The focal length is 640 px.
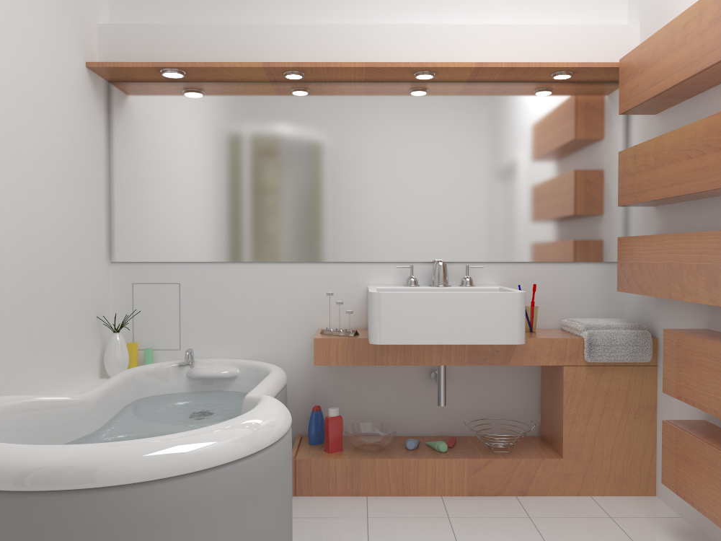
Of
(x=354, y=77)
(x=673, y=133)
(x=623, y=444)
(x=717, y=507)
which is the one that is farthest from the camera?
(x=354, y=77)

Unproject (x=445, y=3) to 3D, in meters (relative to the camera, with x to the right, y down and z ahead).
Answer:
(0.42, -1.32, 3.15)

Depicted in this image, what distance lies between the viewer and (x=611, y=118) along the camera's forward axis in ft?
10.4

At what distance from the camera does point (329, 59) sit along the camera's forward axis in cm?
302

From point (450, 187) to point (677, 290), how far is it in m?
1.20

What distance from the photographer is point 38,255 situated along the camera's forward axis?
2467 millimetres

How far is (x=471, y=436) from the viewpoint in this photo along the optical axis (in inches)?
126

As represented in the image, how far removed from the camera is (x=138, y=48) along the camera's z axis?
3.02 m

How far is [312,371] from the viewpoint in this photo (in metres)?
3.20

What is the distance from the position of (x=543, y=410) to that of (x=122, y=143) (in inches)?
96.8

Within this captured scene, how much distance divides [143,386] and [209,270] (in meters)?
0.65

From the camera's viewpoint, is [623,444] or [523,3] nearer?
[623,444]

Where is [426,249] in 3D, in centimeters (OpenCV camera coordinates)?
(33, -10, 317)

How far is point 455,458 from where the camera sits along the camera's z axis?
285 cm

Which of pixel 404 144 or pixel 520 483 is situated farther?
pixel 404 144

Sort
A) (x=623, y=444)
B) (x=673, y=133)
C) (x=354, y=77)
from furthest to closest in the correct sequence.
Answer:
1. (x=354, y=77)
2. (x=623, y=444)
3. (x=673, y=133)

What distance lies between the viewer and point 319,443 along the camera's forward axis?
3062mm

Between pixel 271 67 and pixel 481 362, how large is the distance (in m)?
1.63

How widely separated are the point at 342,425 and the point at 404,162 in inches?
51.2

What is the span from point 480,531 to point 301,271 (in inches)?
56.9

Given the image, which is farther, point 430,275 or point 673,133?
point 430,275

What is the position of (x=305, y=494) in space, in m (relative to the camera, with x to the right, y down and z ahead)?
(-0.25, 1.00, 2.85)

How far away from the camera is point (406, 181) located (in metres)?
3.17
